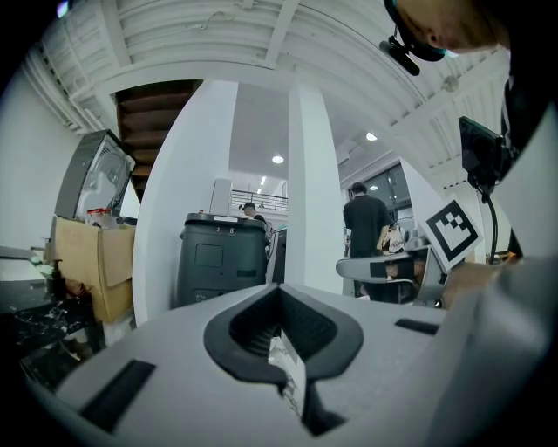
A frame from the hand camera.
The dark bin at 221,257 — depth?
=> About 0.698 meters.
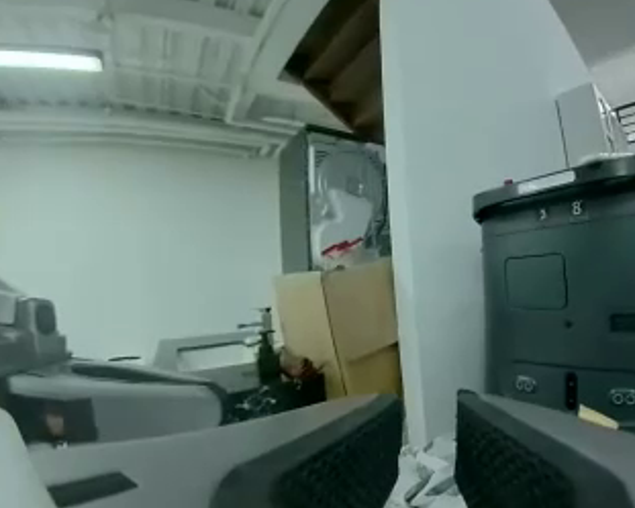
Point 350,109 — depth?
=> About 2.454 meters.
